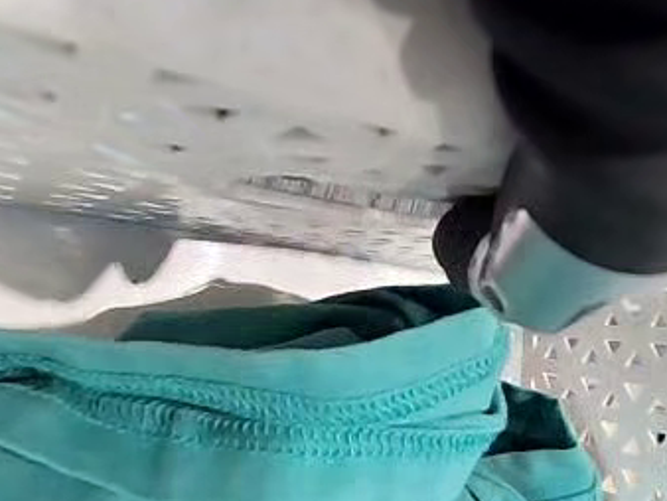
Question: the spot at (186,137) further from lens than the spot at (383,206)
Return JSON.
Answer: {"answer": false}

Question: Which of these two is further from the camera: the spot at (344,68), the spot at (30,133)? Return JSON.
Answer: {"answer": "spot at (30,133)"}

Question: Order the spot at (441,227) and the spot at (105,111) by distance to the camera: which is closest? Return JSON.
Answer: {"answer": "spot at (105,111)"}

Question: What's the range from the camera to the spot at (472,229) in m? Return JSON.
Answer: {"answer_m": 0.094}

